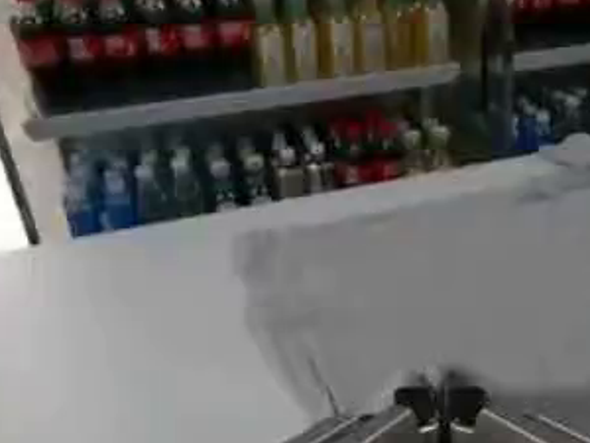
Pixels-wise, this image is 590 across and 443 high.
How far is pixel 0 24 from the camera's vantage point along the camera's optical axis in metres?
1.409

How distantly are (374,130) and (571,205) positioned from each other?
3.011 feet

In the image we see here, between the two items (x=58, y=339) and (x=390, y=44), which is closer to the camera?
(x=58, y=339)

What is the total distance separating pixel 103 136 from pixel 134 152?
91 millimetres

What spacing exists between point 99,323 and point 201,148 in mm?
1073

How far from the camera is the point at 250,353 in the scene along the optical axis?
17.22 inches

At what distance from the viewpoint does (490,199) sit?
0.602 meters

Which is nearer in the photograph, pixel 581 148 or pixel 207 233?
pixel 207 233

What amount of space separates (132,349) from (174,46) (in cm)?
96.8

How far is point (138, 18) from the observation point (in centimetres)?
132.0

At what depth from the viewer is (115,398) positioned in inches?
16.38

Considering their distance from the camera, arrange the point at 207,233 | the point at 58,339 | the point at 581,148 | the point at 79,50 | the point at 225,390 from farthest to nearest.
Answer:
the point at 79,50
the point at 581,148
the point at 207,233
the point at 58,339
the point at 225,390

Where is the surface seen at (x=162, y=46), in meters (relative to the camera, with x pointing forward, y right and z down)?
(1.318, -0.250, -0.338)

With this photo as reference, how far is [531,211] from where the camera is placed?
569mm

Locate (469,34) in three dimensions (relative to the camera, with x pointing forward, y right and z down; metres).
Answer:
(1.357, 0.373, -0.400)

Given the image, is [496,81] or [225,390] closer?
[225,390]

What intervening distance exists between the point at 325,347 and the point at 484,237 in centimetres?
18.9

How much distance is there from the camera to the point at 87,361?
45.6 centimetres

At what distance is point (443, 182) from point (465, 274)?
19.0cm

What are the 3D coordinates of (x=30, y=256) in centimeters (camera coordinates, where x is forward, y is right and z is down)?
(61.7, -23.0, 3.2)

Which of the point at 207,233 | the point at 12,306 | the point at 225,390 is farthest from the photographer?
the point at 207,233

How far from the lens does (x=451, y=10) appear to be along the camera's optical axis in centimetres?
139.1

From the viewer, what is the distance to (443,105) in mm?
1565
